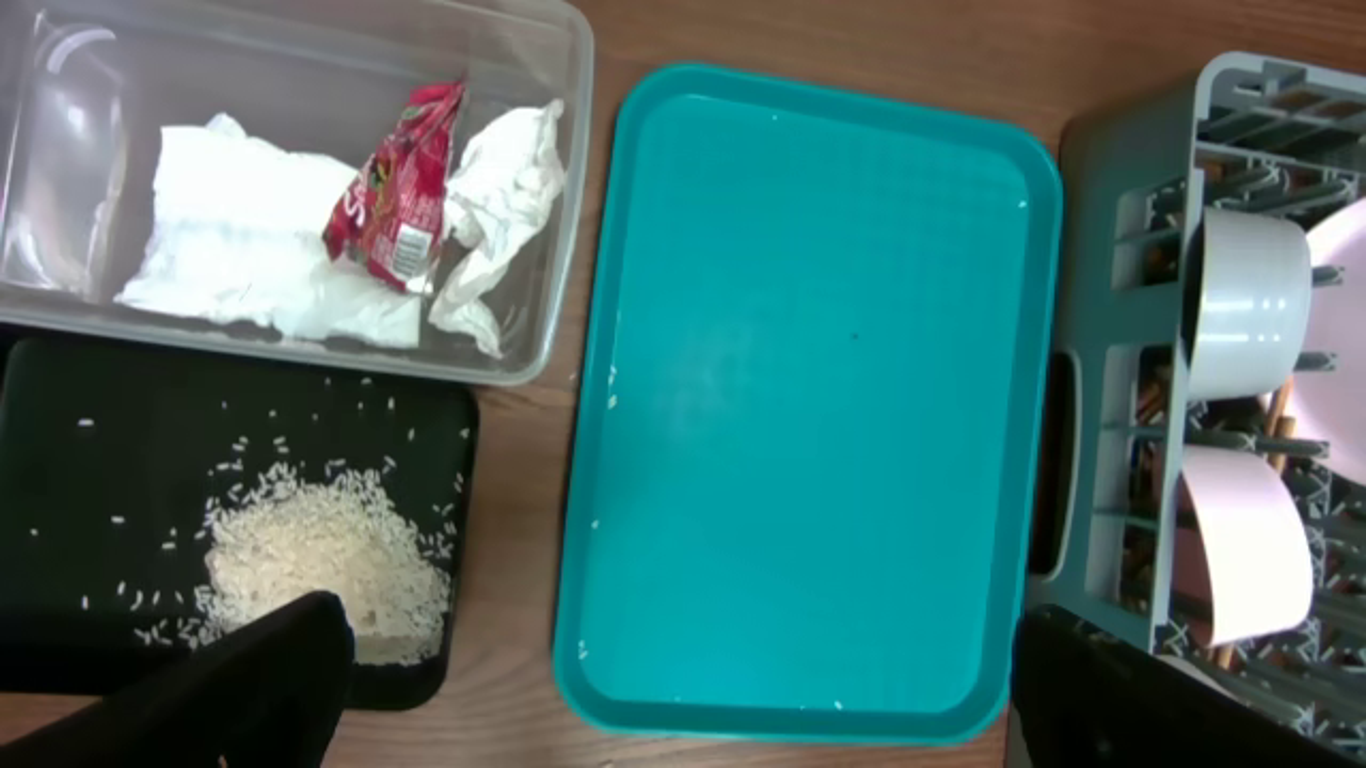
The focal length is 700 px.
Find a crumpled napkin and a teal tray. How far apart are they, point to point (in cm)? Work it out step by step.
Crumpled napkin: at (237, 237), depth ≈ 37.8 cm
Teal tray: at (812, 385), depth ≈ 45.2 cm
Offset across the image ≈ 33.8 cm
Depth offset = 45.2 - 37.8 = 7.4 cm
Straight-line distance = sqrt(offset across the image^2 + depth offset^2) = sqrt(33.8^2 + 7.4^2) = 34.6 cm
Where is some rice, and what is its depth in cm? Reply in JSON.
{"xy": [323, 564], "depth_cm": 39.7}
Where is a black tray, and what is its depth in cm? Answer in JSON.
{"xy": [86, 429], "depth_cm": 38.4}
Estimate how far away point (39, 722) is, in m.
0.38
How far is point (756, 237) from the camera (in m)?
0.45
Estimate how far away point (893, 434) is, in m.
0.46
